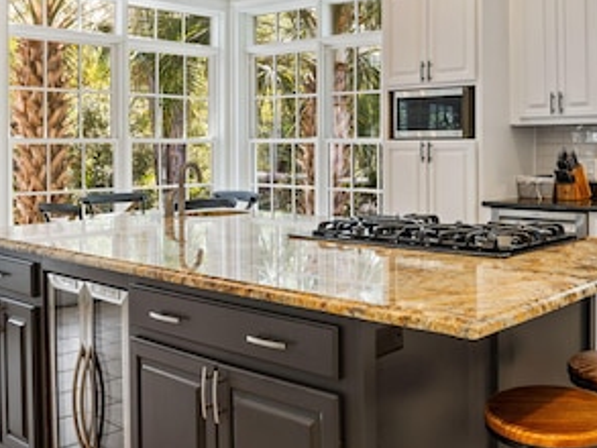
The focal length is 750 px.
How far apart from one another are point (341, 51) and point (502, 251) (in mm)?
4412

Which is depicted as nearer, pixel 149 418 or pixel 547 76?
pixel 149 418

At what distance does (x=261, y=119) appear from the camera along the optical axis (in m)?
7.06

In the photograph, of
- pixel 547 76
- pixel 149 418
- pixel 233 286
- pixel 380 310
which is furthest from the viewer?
pixel 547 76

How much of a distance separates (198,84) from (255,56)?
0.58 meters

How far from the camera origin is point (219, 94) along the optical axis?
7.13m

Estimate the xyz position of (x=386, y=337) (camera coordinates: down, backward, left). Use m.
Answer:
(0.27, -1.80, -0.21)

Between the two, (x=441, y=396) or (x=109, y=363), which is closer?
(x=441, y=396)

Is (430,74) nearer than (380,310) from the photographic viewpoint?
No

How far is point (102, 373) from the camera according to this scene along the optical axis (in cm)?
264

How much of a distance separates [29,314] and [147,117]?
392 centimetres

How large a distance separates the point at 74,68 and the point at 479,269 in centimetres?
502

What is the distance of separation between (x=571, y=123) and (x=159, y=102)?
3.79 metres

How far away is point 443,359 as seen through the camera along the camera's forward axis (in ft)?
6.50

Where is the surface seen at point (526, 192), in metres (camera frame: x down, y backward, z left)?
(-0.19, -4.58, -1.43)

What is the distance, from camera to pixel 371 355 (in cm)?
175

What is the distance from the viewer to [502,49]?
4451 millimetres

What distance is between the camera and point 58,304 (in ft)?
9.35

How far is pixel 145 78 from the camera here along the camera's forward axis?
6679 millimetres

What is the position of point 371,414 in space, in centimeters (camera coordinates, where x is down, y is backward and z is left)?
(44, -178, -17)

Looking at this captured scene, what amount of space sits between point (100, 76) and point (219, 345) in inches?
188

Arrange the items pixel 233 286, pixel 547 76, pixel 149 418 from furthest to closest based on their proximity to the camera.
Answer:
1. pixel 547 76
2. pixel 149 418
3. pixel 233 286

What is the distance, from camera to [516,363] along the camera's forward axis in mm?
2245
